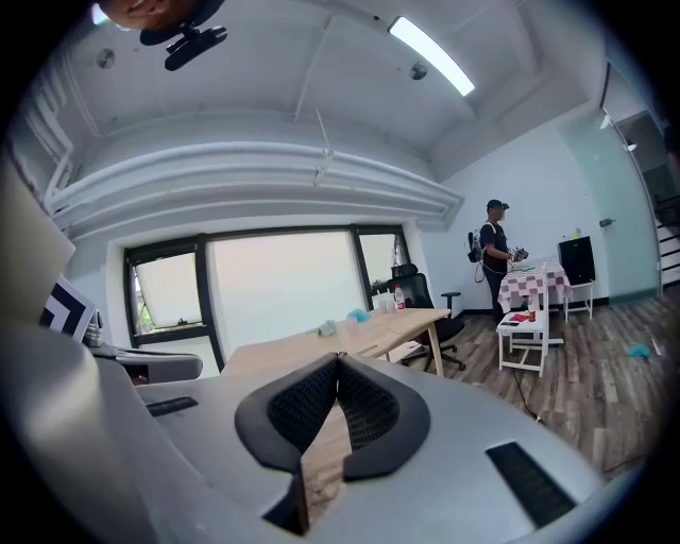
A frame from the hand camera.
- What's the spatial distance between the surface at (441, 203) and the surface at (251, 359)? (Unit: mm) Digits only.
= 3065
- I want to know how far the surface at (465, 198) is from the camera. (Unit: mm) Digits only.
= 2143
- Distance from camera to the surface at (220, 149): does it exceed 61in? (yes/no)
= No.
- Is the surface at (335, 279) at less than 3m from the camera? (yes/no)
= Yes.
